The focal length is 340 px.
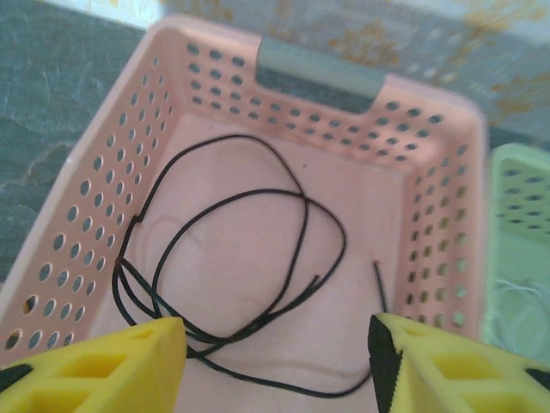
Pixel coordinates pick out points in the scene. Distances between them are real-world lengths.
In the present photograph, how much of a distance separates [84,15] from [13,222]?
0.196 meters

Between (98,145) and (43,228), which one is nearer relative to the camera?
(43,228)

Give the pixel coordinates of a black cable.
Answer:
(306, 224)

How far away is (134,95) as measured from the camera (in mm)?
195

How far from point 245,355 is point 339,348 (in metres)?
0.063

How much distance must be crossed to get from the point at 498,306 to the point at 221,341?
201 mm

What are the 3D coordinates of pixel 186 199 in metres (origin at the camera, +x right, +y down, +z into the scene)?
(-0.061, -0.006, 0.245)

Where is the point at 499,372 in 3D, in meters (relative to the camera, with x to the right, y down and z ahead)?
(0.042, 0.030, 0.062)

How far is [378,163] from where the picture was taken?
0.879 feet

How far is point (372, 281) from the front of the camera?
0.242 meters

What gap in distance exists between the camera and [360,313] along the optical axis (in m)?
0.233

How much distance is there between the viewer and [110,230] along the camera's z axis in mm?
205

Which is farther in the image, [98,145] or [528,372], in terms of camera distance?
[98,145]

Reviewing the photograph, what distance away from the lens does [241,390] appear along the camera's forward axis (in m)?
0.207

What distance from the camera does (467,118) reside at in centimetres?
20.6

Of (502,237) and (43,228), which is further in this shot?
(502,237)

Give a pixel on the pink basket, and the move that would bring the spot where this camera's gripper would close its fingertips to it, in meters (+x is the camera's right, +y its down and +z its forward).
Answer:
(103,171), offset (-0.092, -0.054, 0.089)

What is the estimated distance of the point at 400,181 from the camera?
0.891 ft

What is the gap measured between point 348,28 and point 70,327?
28.0 cm
